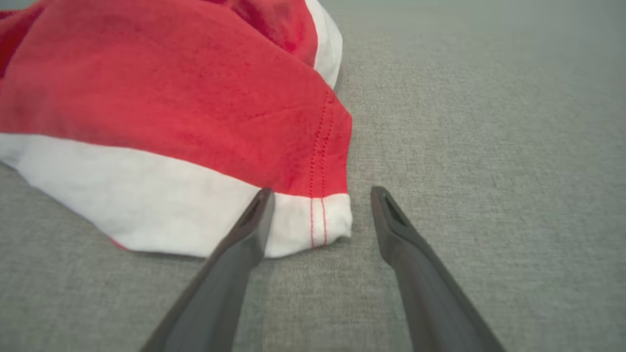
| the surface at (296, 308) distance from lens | 9.2 centimetres |
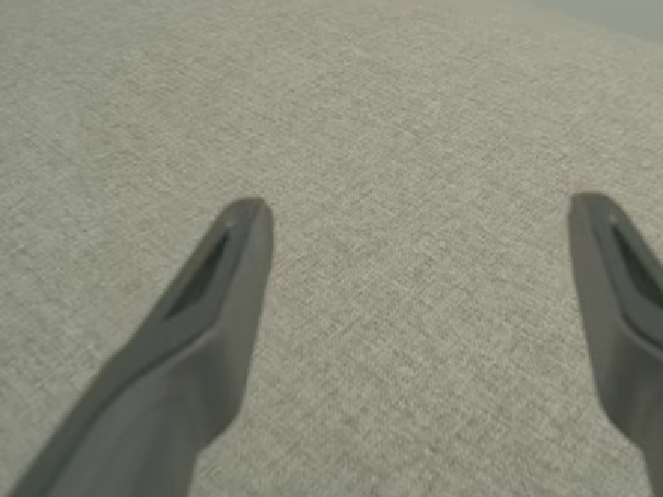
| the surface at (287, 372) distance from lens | 17.9 centimetres |
